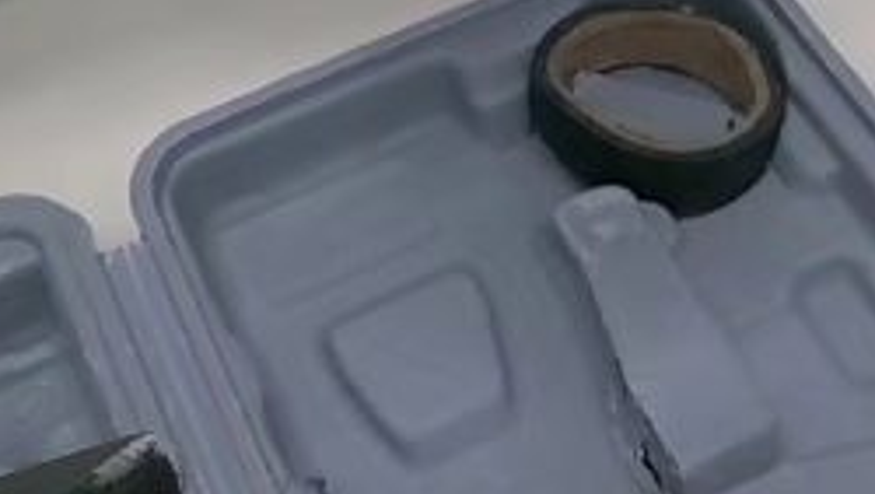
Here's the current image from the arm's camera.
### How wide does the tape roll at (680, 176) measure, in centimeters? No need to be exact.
4 centimeters, roughly.

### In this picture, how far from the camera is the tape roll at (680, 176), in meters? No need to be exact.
The camera is 0.23 meters from the tape roll at (680, 176).

